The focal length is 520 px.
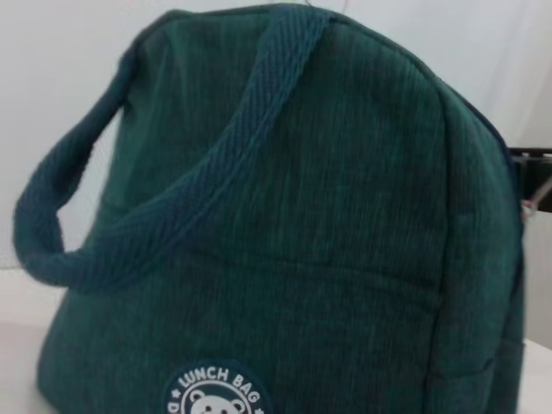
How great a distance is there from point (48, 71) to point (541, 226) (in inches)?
57.78

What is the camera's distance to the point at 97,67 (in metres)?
0.40

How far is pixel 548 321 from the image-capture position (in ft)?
4.89

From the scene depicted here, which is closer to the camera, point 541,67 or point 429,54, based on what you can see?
point 429,54

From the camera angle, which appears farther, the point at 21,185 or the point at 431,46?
the point at 431,46

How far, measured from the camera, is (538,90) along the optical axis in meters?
1.45

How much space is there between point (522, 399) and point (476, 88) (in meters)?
0.72

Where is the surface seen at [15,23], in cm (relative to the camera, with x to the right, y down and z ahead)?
(-16.3, -11.9, 34.0)

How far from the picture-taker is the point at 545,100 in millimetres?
1489

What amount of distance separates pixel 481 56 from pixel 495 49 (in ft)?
0.22

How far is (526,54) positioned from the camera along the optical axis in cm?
122.9

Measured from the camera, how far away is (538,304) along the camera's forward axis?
150.5 centimetres

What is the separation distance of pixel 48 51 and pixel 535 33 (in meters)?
1.18

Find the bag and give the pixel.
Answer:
[285,234]

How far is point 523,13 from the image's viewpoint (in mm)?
1098

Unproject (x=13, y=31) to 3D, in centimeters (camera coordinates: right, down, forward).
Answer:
(-16.5, -11.5, 34.0)

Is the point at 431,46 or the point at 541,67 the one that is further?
the point at 541,67

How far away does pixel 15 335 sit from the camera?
0.32 meters
